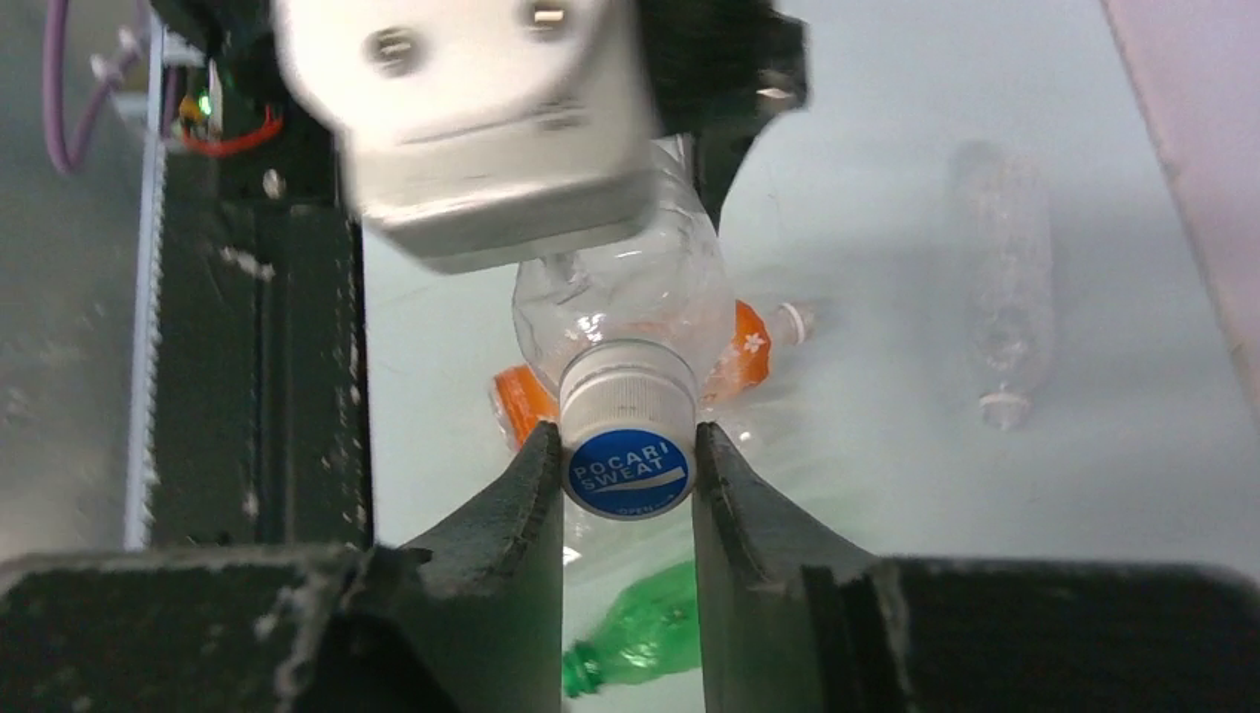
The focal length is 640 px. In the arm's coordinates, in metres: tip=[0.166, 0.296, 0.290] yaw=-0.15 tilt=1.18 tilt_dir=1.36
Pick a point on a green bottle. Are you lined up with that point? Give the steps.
Green bottle: pixel (641, 646)
Going straight down, the gripper lands at: (632, 434)
Offset right in the picture ~ 0.037 m
Offset up in the picture ~ -0.079 m
Picture right, in the arm's axes = (cos(yaw), sin(yaw)) = (cos(-0.15), sin(-0.15)) = (0.989, -0.149)
Picture up, in the arm's axes = (-sin(yaw), cos(yaw)) = (0.149, 0.989)
Move = offset right * picture right + offset up * picture up = 0.037 * (0.989, -0.149) + (-0.079) * (0.149, 0.989) = (0.025, -0.084) m
Target = tip + move = (0.166, 0.296) + (0.025, -0.084) = (0.191, 0.212) m
Length of the move = sqrt(0.025**2 + (-0.084)**2) = 0.088 m
Lined up (within 0.02 m)? 0.088 >= 0.02, so no
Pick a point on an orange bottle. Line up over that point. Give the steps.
Orange bottle: pixel (522, 404)
Going straight down, the gripper lands at: (632, 434)
Offset right in the picture ~ -0.035 m
Offset up in the picture ~ 0.054 m
Picture right, in the arm's axes = (cos(yaw), sin(yaw)) = (cos(-0.15), sin(-0.15)) = (0.989, -0.149)
Picture up, in the arm's axes = (-sin(yaw), cos(yaw)) = (0.149, 0.989)
Move = offset right * picture right + offset up * picture up = -0.035 * (0.989, -0.149) + 0.054 * (0.149, 0.989) = (-0.027, 0.059) m
Target = tip + move = (0.166, 0.296) + (-0.027, 0.059) = (0.139, 0.355) m
Length of the move = sqrt((-0.027)**2 + 0.059**2) = 0.065 m
Lined up before moving (within 0.02 m)? 0.065 >= 0.02, so no
